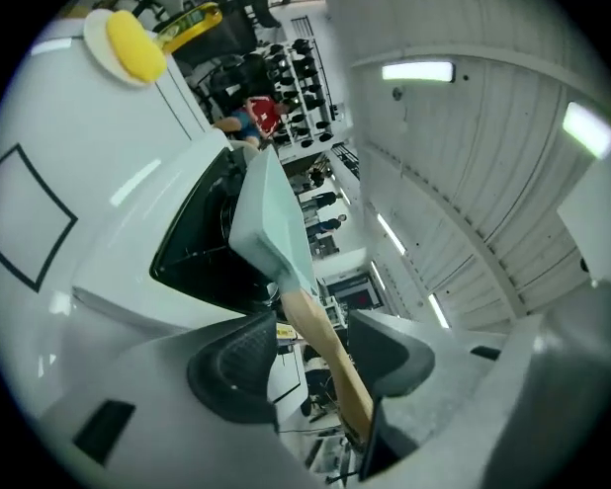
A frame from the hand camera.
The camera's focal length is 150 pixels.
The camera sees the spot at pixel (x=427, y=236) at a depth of 2.348 m.
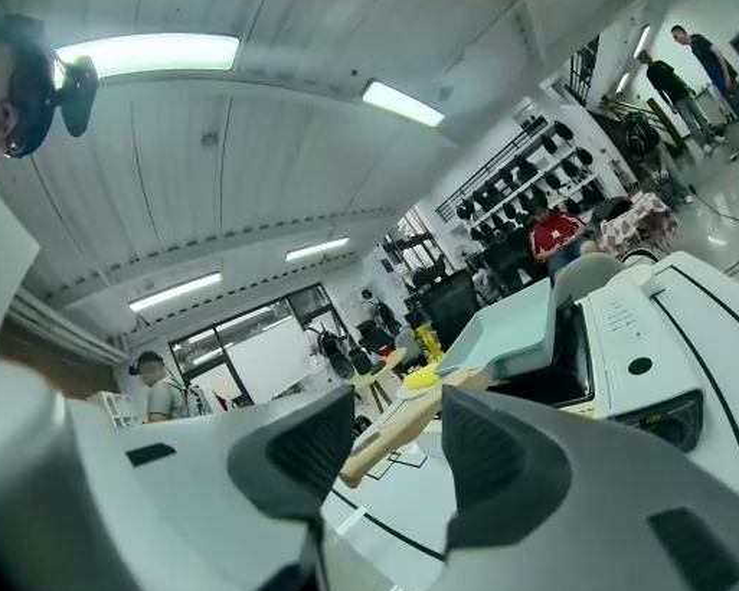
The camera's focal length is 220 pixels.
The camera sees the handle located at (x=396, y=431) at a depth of 0.138 m.
